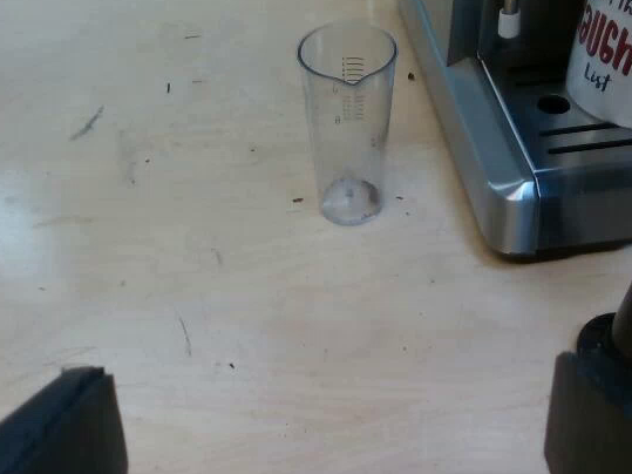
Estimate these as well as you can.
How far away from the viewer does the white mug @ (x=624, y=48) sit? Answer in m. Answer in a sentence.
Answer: The white mug @ (x=624, y=48) sits about 0.371 m away.
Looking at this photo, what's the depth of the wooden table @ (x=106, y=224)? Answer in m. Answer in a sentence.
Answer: The camera is 0.456 m from the wooden table @ (x=106, y=224).
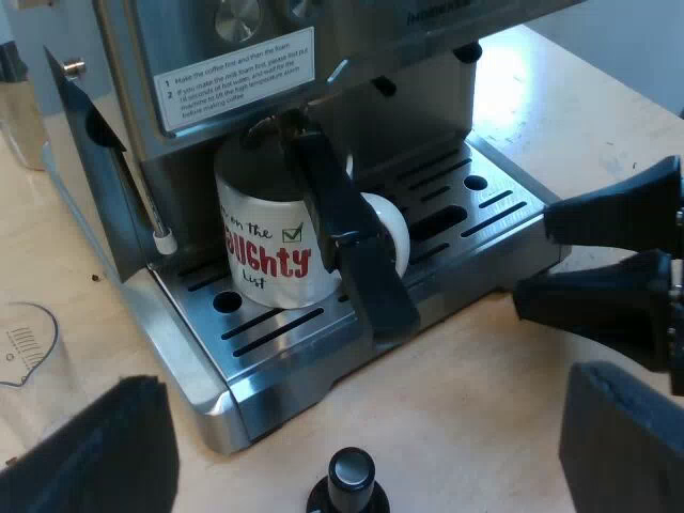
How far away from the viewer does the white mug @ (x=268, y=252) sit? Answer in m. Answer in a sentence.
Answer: The white mug @ (x=268, y=252) sits about 0.379 m away.
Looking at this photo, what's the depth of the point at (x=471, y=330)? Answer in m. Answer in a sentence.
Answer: The camera is 0.487 m from the point at (x=471, y=330).
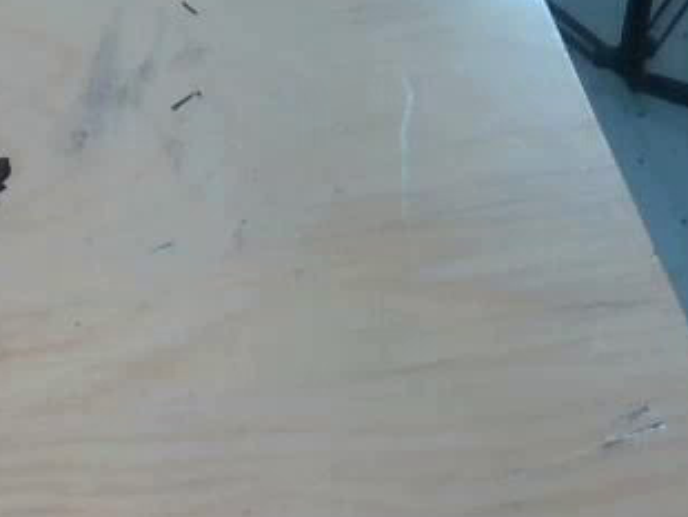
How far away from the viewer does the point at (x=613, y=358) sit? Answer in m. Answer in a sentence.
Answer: The point at (x=613, y=358) sits about 0.328 m away.
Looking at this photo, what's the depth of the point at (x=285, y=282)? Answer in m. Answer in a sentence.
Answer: The camera is 0.347 m from the point at (x=285, y=282).
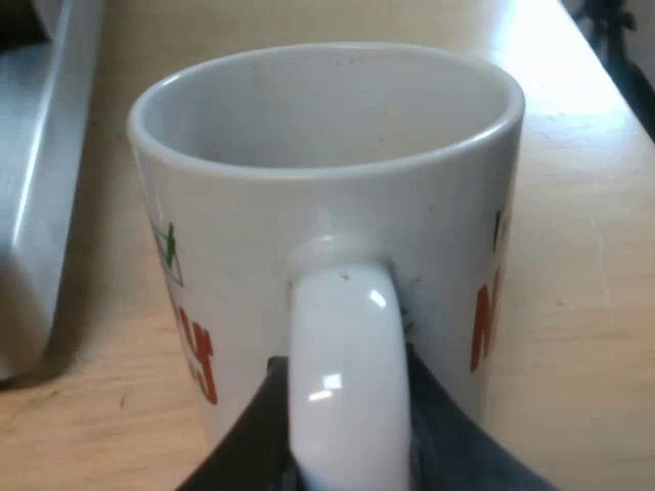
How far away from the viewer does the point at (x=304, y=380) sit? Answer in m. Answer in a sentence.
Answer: The point at (x=304, y=380) sits about 0.086 m away.
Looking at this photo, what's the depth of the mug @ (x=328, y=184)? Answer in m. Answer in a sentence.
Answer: The camera is 0.111 m from the mug @ (x=328, y=184).
